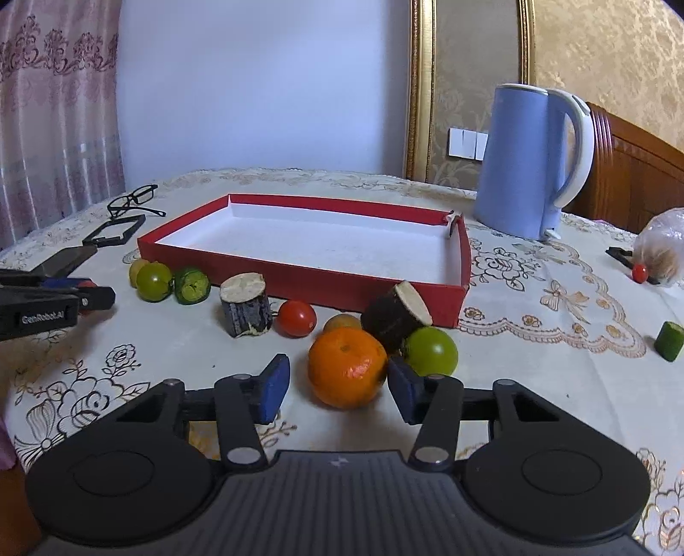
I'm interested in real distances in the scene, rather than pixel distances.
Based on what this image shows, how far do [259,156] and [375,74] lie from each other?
19.72 inches

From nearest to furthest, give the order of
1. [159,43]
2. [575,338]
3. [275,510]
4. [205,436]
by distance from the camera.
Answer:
[275,510], [205,436], [575,338], [159,43]

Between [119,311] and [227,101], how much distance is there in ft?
3.412

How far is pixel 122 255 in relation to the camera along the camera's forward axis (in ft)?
1.112

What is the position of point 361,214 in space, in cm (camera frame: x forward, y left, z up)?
(39.8, -2.9, 9.0)

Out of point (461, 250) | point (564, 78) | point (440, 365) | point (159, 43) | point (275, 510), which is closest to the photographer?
point (275, 510)

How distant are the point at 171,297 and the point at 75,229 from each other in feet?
1.370

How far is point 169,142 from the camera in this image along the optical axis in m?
1.072

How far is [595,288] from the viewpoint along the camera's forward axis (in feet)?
0.930

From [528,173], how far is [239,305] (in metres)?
0.415

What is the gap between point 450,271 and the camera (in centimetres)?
29.9

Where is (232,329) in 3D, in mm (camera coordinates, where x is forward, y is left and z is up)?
(213, 74, -30)

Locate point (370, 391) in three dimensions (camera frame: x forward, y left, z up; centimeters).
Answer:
(15.2, -1.5, -5.2)

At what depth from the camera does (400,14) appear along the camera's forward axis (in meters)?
0.760

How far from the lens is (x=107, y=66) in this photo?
87.5 centimetres

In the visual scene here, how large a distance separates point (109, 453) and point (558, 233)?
60.4cm

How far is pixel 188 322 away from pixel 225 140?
1.045m

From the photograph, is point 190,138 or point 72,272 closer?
point 72,272

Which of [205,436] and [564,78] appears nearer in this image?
[205,436]

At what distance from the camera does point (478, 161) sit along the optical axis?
0.887m

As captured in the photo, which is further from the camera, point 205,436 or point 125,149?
point 125,149

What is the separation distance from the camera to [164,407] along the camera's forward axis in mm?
72

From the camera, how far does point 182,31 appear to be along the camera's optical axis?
33.01 inches
